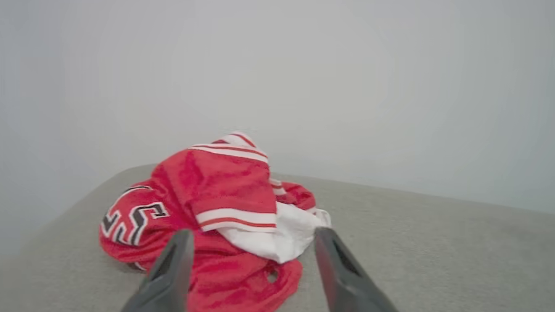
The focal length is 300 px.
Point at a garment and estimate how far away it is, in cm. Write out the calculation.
Position in the image: (221, 238)
Edge pixels: (152, 172), (289, 296)
Span in pixels = sqrt((289 - 152)**2 + (296 - 172)**2) = 185 px
Real span ~ 17.1 cm
Distance = focal length * real span / span in pixels = 300 * 17.1 / 185 = 27.7 cm
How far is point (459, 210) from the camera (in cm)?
40.8
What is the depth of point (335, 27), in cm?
51.0
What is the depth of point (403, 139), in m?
0.586
